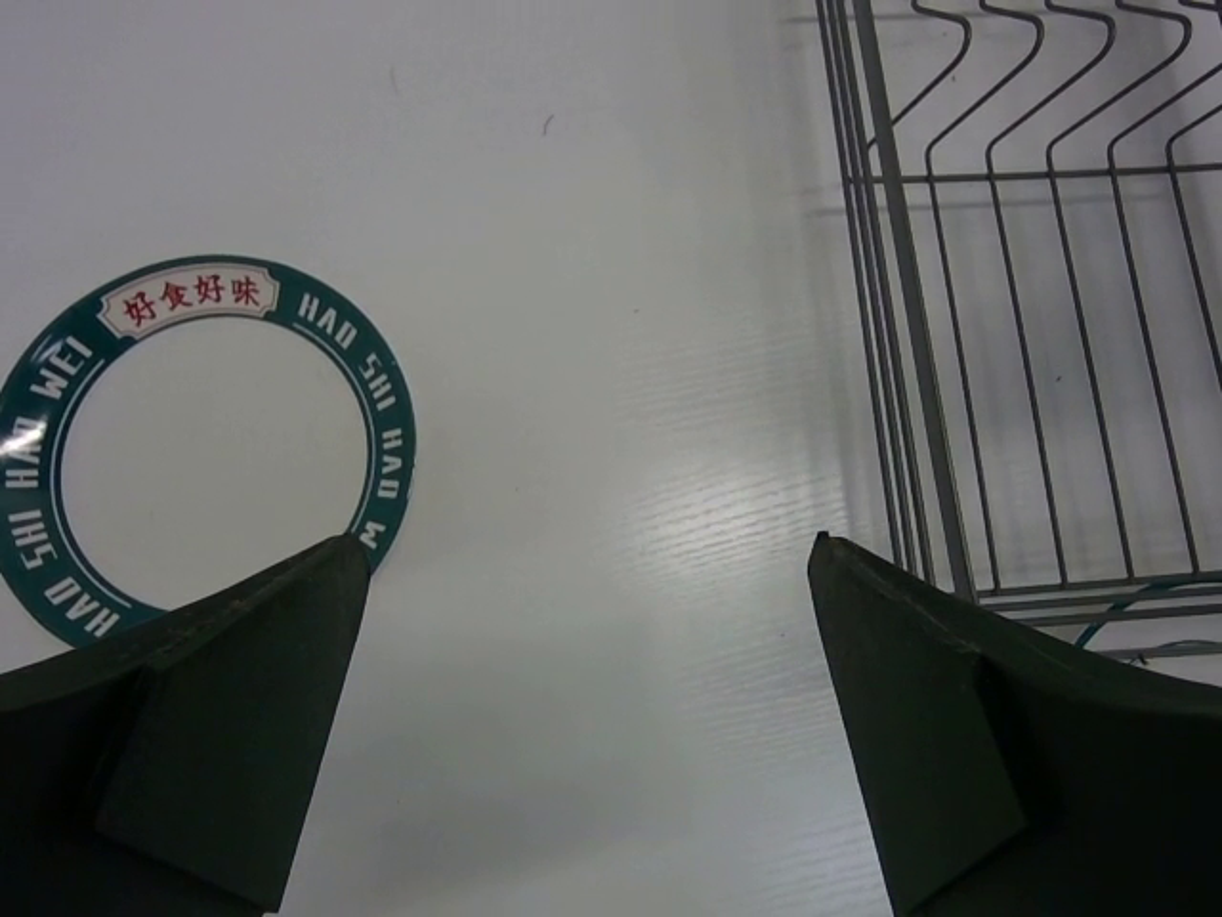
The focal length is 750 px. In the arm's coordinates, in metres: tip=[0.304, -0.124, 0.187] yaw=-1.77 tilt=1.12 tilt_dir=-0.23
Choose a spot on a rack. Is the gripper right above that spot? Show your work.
Rack: at (1028, 172)
Going straight down, the gripper lands at: (578, 604)
Offset right in the image ≈ 0.227 m
Offset up in the image ≈ 0.212 m
Image right, in the arm's axes = (cos(yaw), sin(yaw)) = (cos(-1.77), sin(-1.77)) = (-0.198, -0.980)
Image up, in the arm's axes = (-sin(yaw), cos(yaw)) = (0.980, -0.198)
Move = offset right × image right + offset up × image up = 0.227 × (-0.198, -0.980) + 0.212 × (0.980, -0.198) = (0.163, -0.264) m
New position = tip + move = (0.304, -0.124) + (0.163, -0.264) = (0.467, -0.388) m
Length of the move = √(0.163² + (-0.264)²) = 0.310 m
Lined up (within 0.02 m)? 0.310 ≥ 0.02, so no
